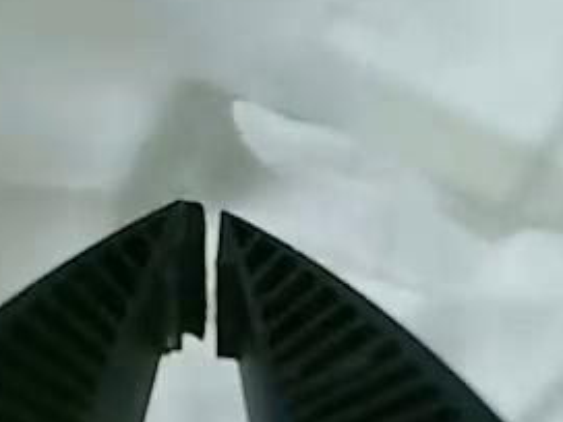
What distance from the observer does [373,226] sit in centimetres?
18.9

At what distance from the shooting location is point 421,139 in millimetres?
183

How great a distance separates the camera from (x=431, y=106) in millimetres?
181

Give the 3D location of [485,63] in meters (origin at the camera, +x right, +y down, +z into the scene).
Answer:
(0.039, -0.028, 0.179)

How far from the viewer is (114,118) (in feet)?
0.58

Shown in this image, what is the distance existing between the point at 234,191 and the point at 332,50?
0.110 ft

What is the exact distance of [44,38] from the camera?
17.1 centimetres

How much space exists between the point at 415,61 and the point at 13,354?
103 millimetres

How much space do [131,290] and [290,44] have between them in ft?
0.24

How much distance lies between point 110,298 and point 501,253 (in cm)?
10.2

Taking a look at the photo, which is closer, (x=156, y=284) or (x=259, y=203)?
(x=156, y=284)

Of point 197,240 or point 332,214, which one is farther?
point 332,214

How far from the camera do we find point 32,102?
6.90 inches

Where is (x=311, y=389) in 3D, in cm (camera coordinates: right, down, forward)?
(0.3, 1.8, 9.8)

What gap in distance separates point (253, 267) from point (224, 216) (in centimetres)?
1.3

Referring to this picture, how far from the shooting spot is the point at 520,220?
191 mm

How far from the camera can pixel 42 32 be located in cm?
17.0

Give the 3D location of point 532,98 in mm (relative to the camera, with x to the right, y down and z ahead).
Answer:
(49, -22, 182)

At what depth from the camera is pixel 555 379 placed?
0.669 feet

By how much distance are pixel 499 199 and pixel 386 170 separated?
2.4 centimetres

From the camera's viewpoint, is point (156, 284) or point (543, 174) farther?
point (543, 174)
